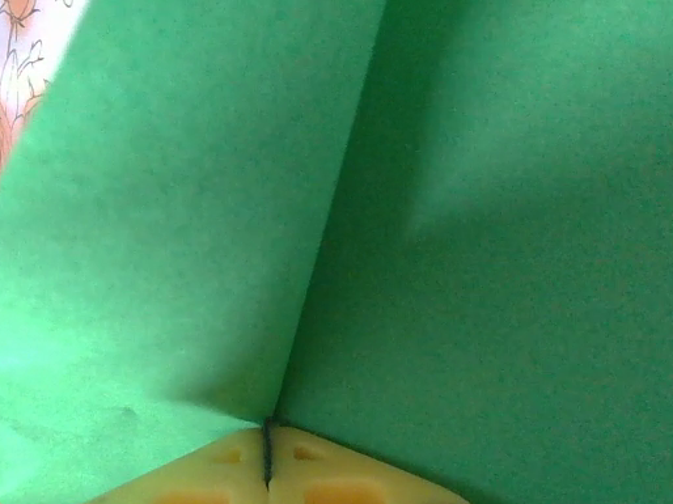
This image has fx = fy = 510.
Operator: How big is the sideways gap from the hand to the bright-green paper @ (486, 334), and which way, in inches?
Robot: Something like 1.1 inches right.
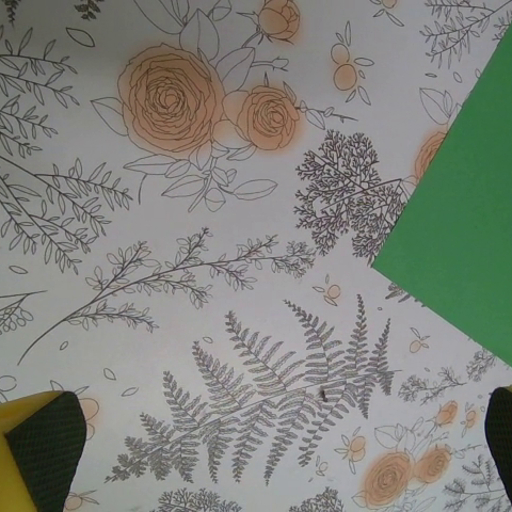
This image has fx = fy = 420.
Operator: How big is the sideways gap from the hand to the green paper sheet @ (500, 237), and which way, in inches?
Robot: Something like 5.5 inches right.
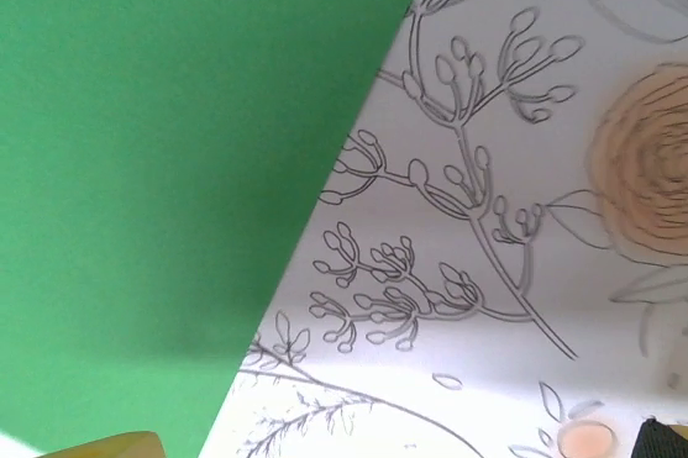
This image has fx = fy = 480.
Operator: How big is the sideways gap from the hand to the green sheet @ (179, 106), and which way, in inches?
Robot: Something like 1.9 inches left.
